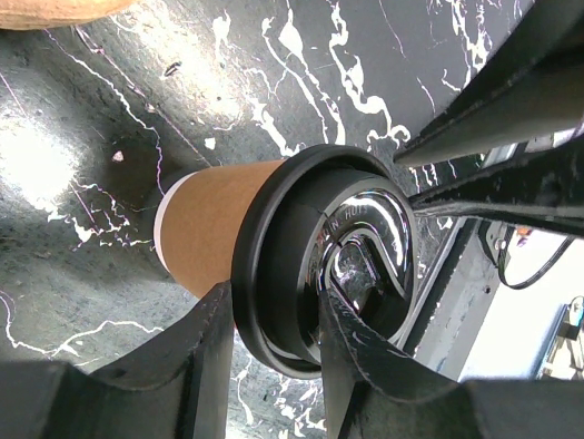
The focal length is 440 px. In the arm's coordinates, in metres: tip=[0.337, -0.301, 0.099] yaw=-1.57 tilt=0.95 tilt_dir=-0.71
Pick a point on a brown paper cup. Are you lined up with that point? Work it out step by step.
Brown paper cup: pixel (201, 210)
Spot straight below the gripper: (278, 297)
Offset right in the image ≈ -0.004 m
Offset up in the image ≈ 0.026 m
Image right, in the arm's axes = (cos(yaw), sin(yaw)) = (cos(-1.57), sin(-1.57)) = (0.001, -1.000)
Image up, in the arm's axes = (-sin(yaw), cos(yaw)) = (1.000, 0.001)
Move = offset right × image right + offset up × image up = -0.004 × (0.001, -1.000) + 0.026 × (1.000, 0.001) = (0.026, 0.004) m
Target = tip + move = (0.337, -0.301) + (0.026, 0.004) = (0.363, -0.297) m
Distance to move = √(0.026² + 0.004²) = 0.026 m
Lined up (within 0.02 m)? 0.026 ≥ 0.02, so no
